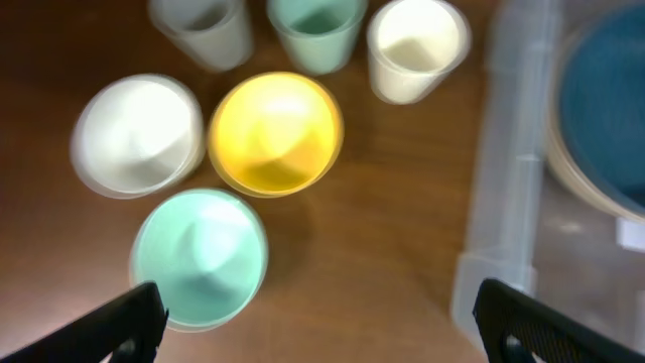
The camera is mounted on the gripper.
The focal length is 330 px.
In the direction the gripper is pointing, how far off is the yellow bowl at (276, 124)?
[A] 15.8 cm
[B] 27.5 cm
[B] 27.5 cm
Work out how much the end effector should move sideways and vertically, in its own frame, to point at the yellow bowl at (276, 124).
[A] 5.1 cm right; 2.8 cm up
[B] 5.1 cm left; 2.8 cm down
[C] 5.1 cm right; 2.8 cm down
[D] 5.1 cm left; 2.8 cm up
[B] 5.1 cm left; 2.8 cm down
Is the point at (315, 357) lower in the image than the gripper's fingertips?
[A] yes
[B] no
[A] yes
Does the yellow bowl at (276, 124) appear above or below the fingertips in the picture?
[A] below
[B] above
[B] above
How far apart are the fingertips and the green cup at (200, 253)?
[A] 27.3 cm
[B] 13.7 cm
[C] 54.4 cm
[A] 27.3 cm
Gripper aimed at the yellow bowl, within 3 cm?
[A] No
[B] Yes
[A] No
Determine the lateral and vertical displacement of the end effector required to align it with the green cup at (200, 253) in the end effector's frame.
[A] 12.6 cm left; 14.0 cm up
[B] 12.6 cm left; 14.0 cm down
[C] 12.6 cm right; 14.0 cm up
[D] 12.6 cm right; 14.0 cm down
[B] 12.6 cm left; 14.0 cm down
